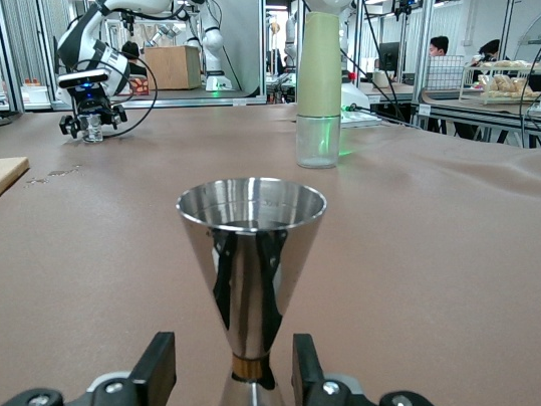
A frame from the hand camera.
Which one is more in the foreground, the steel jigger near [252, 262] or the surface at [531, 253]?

The steel jigger near [252, 262]

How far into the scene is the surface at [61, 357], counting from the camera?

Approximately 21.6 cm

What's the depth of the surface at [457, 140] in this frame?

Approximately 89.2 cm

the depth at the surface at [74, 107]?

Approximately 85.2 cm

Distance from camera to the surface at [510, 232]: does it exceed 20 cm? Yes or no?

Yes

